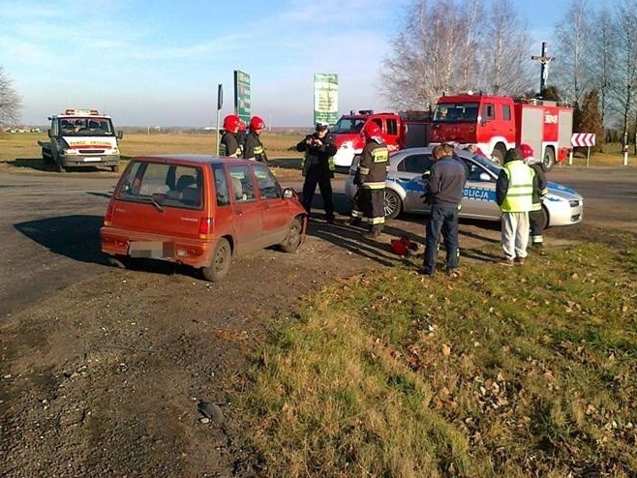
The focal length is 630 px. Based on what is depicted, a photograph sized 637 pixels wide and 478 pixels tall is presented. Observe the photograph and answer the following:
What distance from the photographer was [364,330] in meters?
6.18

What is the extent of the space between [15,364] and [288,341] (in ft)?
7.11

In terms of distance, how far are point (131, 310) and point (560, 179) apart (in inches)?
823

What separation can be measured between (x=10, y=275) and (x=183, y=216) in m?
2.42

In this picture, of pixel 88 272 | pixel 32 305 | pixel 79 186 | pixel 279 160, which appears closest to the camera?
pixel 32 305

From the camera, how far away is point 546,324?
6.41 metres

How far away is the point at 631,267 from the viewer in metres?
8.77

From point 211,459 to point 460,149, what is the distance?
31.4ft

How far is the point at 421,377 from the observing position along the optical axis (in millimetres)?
5094

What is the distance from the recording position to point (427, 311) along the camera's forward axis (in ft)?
22.4

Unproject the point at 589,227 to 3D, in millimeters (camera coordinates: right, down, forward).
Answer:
(5260, -215, 12040)

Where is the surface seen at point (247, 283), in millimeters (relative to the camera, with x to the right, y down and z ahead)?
(-850, 538, 7615)

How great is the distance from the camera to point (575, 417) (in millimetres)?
4410

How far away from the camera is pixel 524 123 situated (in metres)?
22.6

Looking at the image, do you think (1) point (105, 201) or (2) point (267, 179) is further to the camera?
(1) point (105, 201)

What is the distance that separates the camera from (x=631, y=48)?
138 ft

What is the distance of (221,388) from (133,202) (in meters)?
3.34

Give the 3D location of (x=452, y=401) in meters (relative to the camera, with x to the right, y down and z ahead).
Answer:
(1.01, 1.22, 4.75)

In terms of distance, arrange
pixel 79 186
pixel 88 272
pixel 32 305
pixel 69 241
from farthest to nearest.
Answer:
pixel 79 186, pixel 69 241, pixel 88 272, pixel 32 305

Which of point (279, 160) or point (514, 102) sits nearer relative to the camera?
point (514, 102)

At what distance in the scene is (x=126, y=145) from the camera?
4904cm

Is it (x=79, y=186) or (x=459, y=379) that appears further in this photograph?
(x=79, y=186)

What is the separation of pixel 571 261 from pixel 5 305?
24.2 ft
